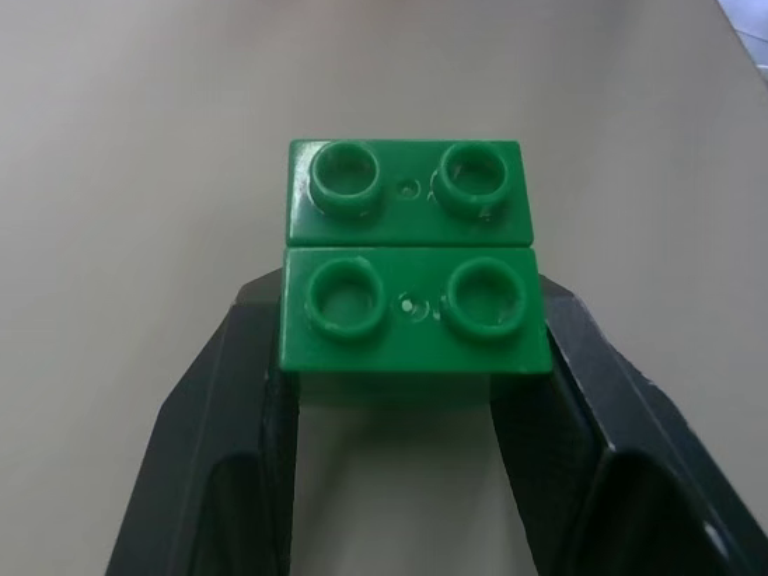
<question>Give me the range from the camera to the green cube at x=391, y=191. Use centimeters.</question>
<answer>7.8 cm</answer>
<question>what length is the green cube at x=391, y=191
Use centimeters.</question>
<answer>3.4 cm</answer>
